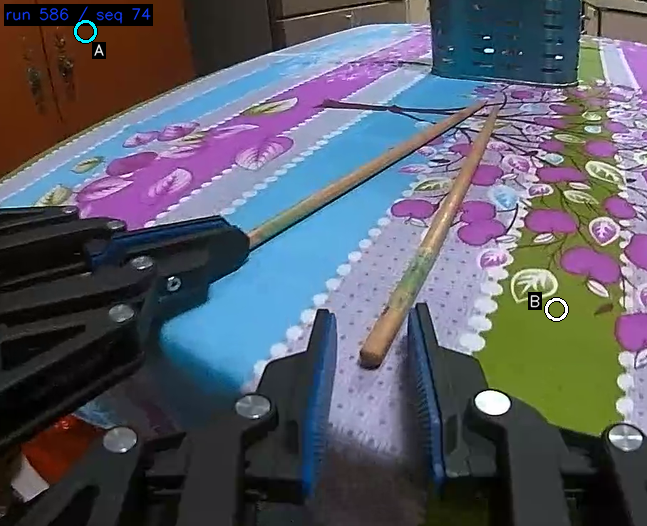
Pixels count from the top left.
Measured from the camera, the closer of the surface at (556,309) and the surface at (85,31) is the surface at (556,309).
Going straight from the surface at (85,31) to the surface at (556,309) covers nine hundred ninety millimetres.
